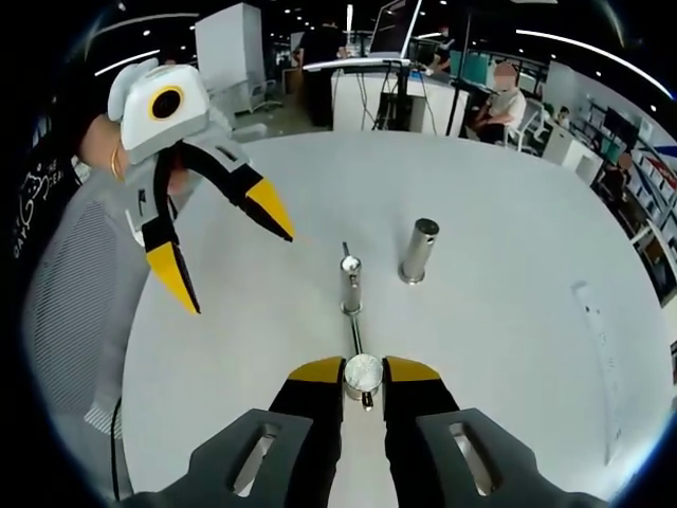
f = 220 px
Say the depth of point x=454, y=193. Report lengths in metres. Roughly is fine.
Approx. 0.30 metres
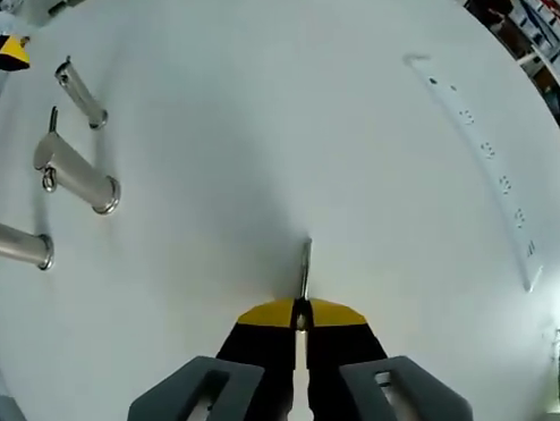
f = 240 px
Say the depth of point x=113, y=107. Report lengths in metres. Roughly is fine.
Approx. 0.15 metres
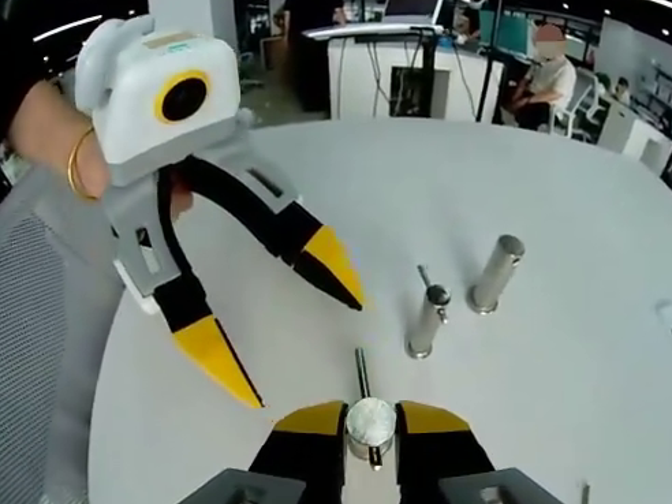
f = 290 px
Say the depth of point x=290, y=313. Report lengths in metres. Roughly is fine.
Approx. 0.21 metres
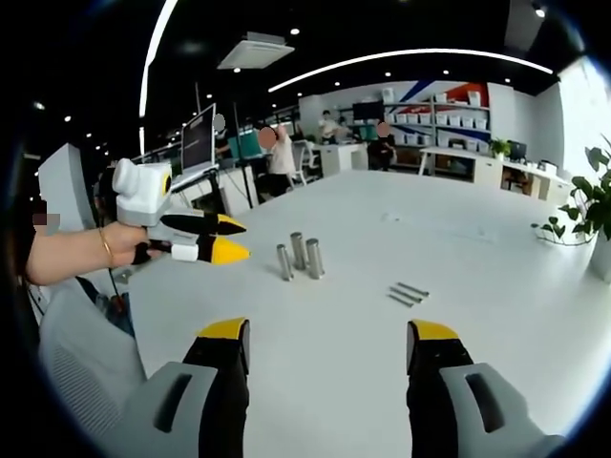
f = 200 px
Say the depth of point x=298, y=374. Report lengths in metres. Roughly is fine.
Approx. 0.18 metres
